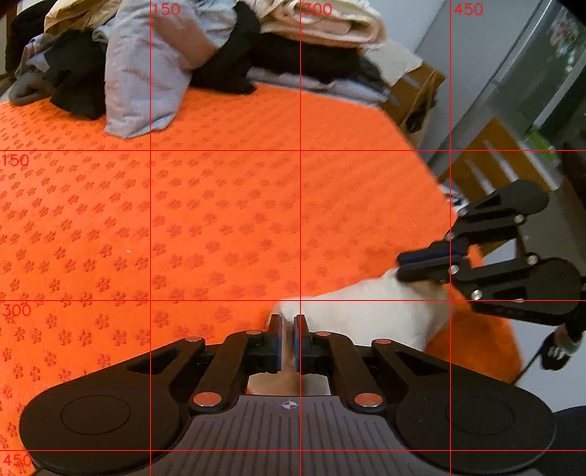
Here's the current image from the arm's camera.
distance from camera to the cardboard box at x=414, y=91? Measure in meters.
Approx. 0.856 metres.
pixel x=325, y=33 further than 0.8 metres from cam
No.
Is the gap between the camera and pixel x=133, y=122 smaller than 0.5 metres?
Yes.
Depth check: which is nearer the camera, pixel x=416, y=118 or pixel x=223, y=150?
Pixel x=223, y=150.
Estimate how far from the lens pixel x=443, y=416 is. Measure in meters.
Approx. 0.045 metres.
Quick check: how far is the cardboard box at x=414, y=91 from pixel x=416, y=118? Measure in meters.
Approx. 0.132 metres.
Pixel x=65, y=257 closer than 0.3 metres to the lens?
Yes.
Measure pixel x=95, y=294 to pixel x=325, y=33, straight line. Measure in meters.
Approx. 0.497 metres.
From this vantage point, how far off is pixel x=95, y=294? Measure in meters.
Approx. 0.165 metres.
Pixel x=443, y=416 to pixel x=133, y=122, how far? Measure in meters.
Approx. 0.347 metres.
